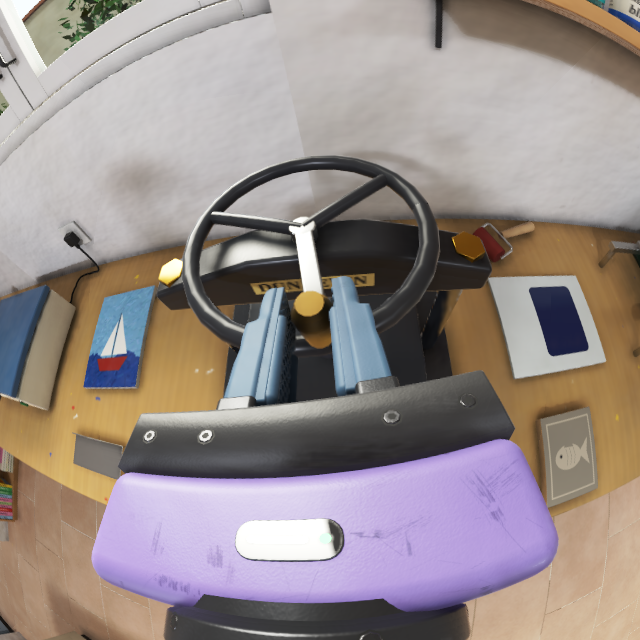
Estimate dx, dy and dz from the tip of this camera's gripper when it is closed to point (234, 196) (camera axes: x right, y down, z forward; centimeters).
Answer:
(-8.0, -11.4, 11.0)

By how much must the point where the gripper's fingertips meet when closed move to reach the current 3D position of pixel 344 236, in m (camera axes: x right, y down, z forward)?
(0.024, -0.061, 0.080)

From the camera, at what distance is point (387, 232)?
23.6 centimetres

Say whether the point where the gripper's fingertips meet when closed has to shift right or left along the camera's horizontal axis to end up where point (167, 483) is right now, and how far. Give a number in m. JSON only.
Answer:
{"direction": "left", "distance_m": 0.030}

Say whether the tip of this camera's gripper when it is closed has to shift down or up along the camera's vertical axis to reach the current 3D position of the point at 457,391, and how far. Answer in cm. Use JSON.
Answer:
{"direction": "down", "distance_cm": 2.4}

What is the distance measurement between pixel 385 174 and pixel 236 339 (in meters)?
0.19

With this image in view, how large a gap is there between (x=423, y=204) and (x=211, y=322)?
185 mm

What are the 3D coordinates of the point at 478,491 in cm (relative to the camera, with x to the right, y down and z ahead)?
(2.8, 3.0, 4.0)

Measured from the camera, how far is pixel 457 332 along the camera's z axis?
0.47 metres

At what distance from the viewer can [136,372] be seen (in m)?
0.50

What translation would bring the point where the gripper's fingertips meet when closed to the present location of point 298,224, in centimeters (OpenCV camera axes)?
(-1.3, -6.8, 7.1)

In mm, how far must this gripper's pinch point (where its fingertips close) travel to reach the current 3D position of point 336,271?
97

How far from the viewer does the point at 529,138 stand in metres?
0.38

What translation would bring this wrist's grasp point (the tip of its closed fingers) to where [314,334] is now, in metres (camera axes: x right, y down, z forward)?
(0.001, 0.014, -0.011)

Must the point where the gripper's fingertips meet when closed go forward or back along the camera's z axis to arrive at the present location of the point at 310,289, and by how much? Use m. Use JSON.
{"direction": "forward", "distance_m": 0.042}

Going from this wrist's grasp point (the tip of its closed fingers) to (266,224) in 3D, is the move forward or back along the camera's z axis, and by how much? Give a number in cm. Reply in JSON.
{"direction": "forward", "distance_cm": 7.9}

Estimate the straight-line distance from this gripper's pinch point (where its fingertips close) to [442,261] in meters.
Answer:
0.14

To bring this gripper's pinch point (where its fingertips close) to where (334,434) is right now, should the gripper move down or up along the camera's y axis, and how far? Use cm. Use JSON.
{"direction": "down", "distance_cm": 3.1}

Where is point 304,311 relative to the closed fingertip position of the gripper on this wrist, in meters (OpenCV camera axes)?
(-0.003, 0.003, -0.017)

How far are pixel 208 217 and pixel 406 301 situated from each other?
0.626 feet
